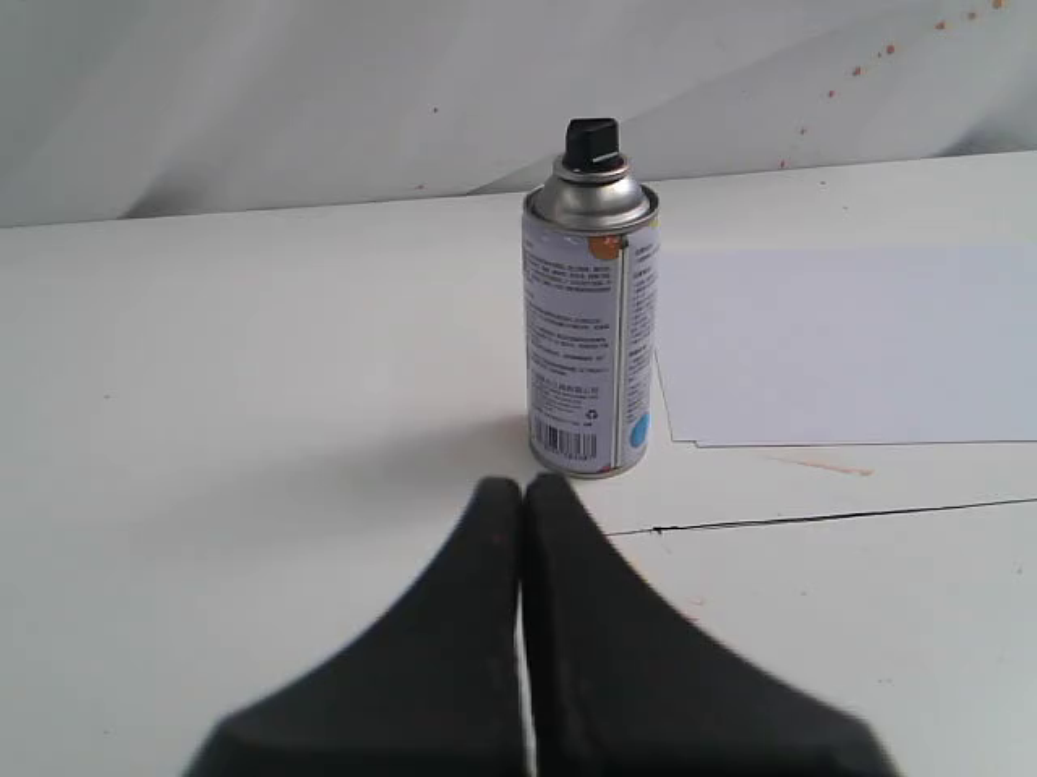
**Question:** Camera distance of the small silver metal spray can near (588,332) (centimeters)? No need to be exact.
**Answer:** 34

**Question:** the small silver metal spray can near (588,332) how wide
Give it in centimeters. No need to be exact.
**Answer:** 6

